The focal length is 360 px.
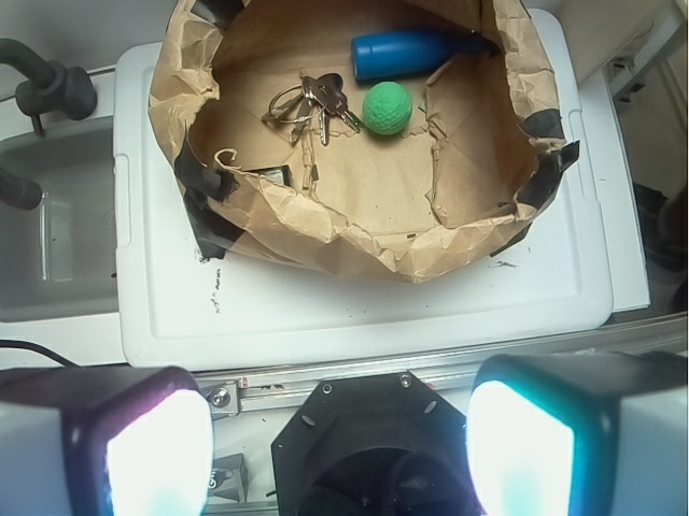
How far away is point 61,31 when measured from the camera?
28.3 centimetres

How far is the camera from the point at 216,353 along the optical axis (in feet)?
0.932

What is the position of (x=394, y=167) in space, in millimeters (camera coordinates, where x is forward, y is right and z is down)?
(297, 56, -81)

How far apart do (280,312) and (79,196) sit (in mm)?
237

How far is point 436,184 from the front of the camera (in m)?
0.292

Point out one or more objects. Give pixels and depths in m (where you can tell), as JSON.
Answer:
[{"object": "black box", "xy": [267, 172]}, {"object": "white lid", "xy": [355, 312], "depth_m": 0.283}, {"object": "black hexagonal base plate", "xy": [371, 452]}, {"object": "grey tub", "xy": [54, 237], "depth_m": 0.331}]

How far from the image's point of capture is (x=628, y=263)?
28.1 centimetres

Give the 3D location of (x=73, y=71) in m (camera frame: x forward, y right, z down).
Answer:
(0.296, -0.229, -0.173)

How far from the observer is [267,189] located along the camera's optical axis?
18.4cm

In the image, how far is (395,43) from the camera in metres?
0.280

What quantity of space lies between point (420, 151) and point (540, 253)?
0.130 meters

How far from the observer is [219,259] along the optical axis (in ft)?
0.953

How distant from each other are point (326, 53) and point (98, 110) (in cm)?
22.4

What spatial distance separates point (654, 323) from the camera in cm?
27.7
